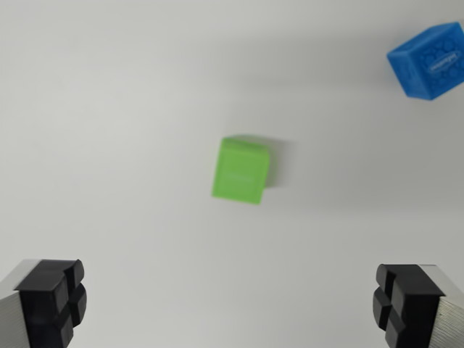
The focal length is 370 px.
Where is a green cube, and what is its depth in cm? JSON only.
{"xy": [242, 170], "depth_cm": 38.1}
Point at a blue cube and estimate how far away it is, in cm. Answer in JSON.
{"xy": [429, 59], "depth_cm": 34.8}
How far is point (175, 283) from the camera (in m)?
0.479
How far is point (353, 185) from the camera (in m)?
0.439
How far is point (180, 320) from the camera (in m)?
0.494
